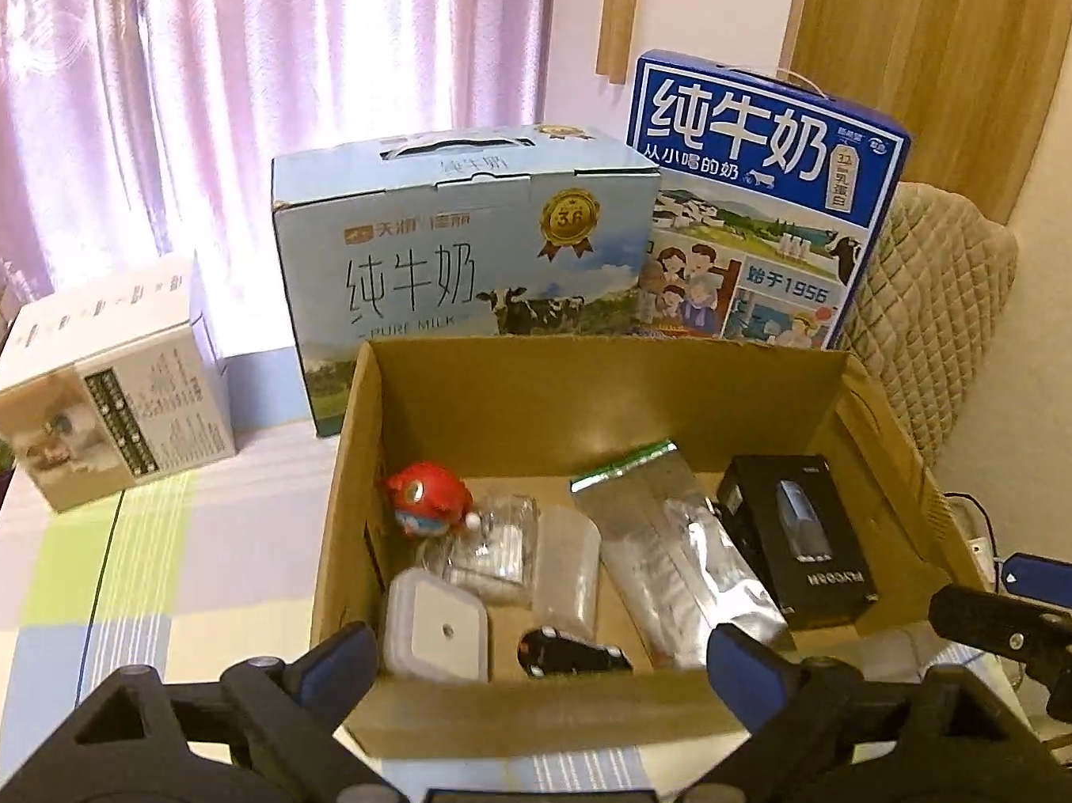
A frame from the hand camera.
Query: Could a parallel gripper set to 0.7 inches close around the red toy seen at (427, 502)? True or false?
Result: False
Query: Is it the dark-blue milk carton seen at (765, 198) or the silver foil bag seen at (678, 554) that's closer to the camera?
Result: The silver foil bag
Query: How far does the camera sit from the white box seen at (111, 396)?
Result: 13.1 inches
